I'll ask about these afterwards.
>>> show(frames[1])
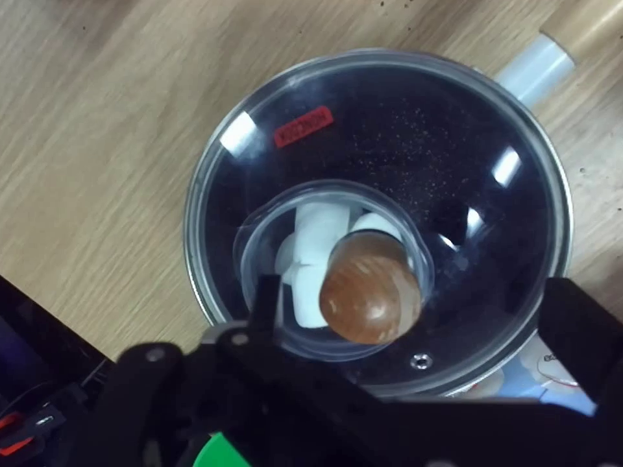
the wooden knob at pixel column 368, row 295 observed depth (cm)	14.9
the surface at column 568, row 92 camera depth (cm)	24.9
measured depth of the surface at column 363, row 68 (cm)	18.0
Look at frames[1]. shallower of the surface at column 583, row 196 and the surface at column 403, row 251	surface at column 403, row 251
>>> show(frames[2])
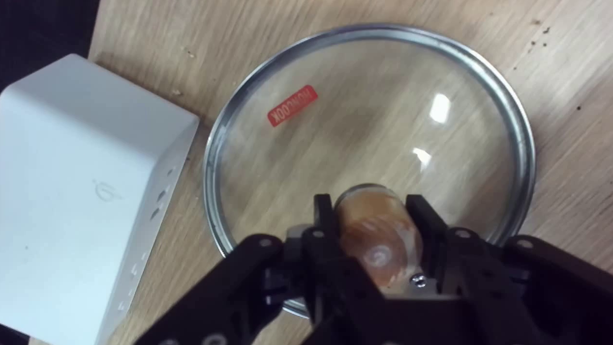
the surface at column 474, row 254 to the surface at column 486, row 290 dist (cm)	2.0
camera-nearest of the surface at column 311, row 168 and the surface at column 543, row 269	surface at column 543, row 269
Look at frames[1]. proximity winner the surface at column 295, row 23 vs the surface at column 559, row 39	surface at column 559, row 39
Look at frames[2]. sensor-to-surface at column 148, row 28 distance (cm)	19.0
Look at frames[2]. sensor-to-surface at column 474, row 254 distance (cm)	10.8
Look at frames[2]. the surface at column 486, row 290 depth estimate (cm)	9.0
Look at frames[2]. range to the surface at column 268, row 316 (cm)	11.7
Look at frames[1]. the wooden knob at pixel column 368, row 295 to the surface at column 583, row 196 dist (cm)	18.4
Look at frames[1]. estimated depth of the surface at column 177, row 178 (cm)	29.3
